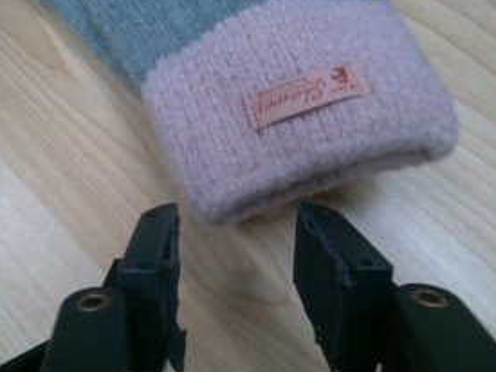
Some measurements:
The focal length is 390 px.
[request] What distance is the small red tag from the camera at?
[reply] 10.2 centimeters
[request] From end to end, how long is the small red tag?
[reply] 3.1 centimeters
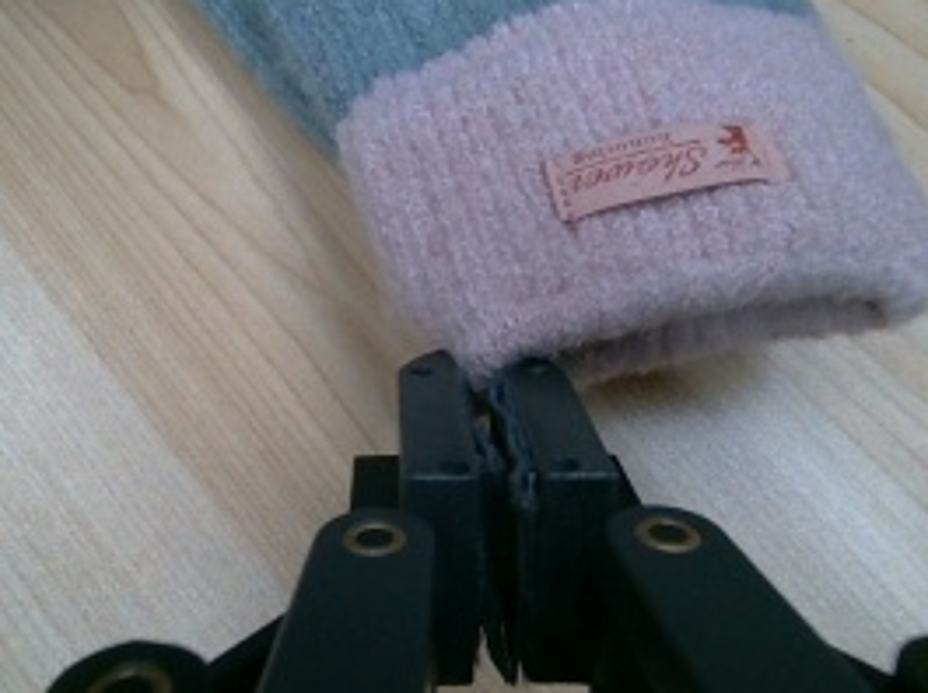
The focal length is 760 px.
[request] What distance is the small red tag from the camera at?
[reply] 10.5 centimeters
